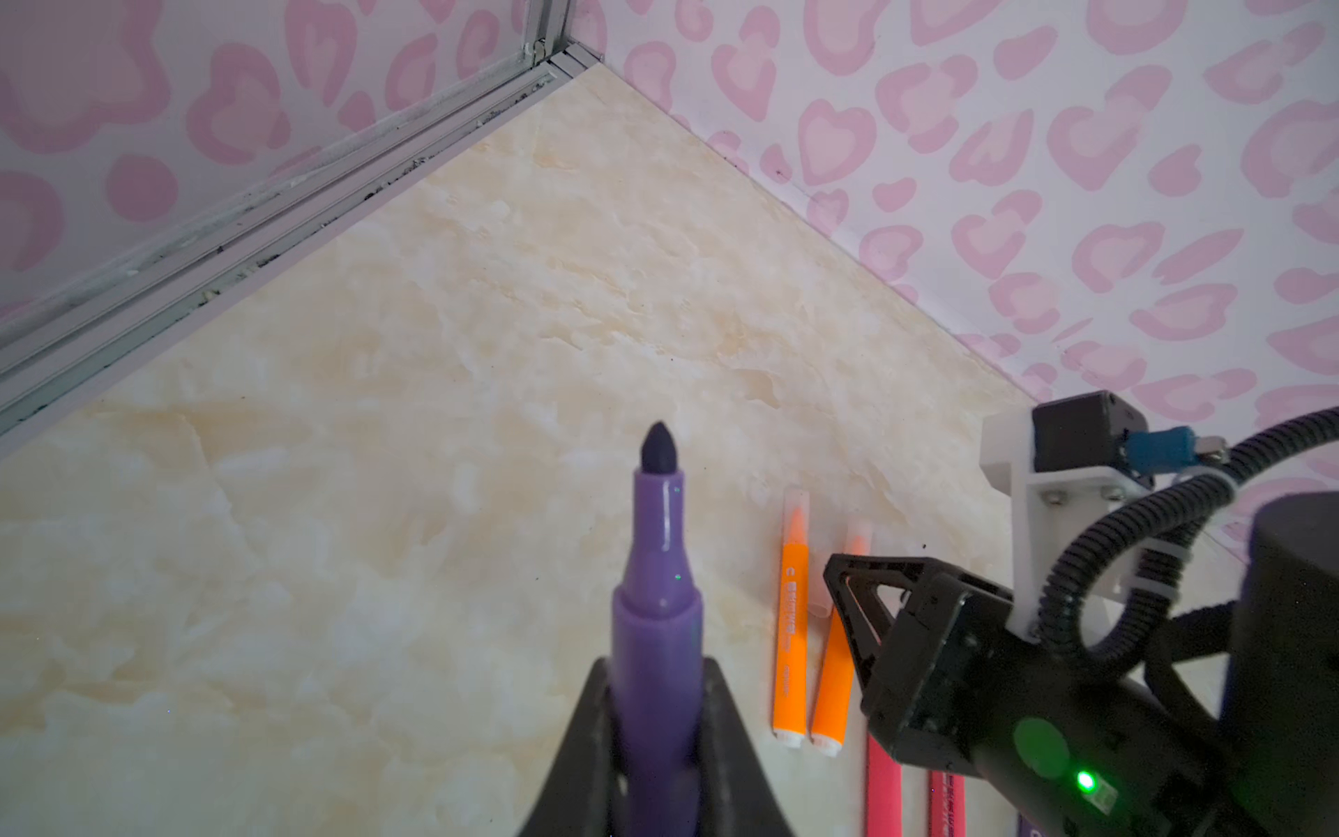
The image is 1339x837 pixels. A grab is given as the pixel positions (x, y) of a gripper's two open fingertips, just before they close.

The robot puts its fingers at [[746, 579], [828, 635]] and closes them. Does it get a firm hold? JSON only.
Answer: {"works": false, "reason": "blocked"}

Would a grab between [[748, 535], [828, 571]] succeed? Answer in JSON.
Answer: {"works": true}

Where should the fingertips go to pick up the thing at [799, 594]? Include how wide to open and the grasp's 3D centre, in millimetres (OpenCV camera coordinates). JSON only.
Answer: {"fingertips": [[761, 587], [813, 610]], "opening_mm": 37, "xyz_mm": [80, 100, 276]}

